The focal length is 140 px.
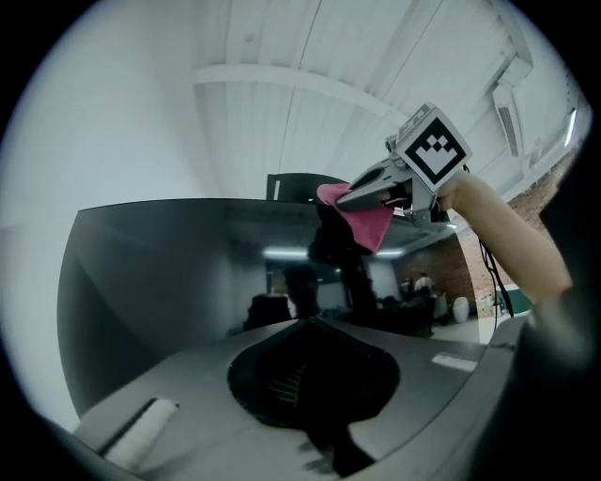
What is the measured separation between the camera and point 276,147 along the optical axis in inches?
49.47

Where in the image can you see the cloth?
(363, 220)

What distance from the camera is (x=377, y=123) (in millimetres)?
1030

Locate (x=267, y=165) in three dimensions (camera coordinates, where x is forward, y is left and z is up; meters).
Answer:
(1.459, 0.396, 0.855)

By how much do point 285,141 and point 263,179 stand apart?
58.1 centimetres

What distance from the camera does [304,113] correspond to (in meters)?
0.966

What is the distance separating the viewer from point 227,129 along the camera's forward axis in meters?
1.003

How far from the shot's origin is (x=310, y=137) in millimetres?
1190

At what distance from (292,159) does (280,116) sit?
48.1 cm

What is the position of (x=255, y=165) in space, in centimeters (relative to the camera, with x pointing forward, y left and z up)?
(143.7, 52.1, 85.2)

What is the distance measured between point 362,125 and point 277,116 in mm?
784

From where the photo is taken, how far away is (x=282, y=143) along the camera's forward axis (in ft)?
4.007

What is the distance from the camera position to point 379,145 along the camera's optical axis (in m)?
1.258

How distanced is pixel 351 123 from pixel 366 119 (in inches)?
5.91

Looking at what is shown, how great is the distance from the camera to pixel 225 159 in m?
1.293
